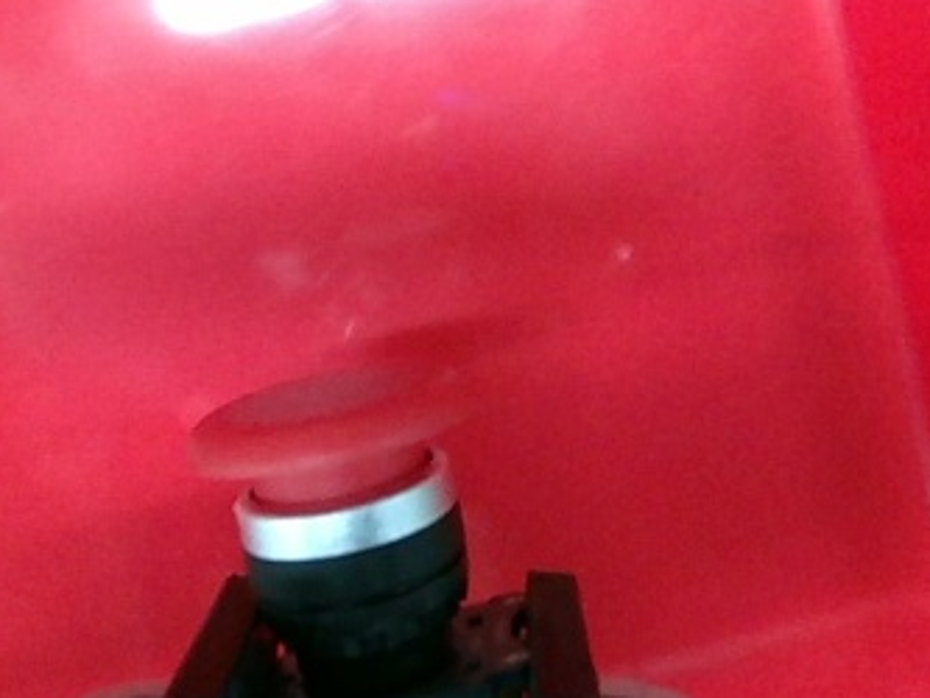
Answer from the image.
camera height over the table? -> Around 21 cm.
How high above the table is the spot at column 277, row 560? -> Around 8 cm.
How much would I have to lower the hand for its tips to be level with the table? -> Around 6 cm.
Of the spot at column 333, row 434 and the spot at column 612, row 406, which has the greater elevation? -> The spot at column 333, row 434.
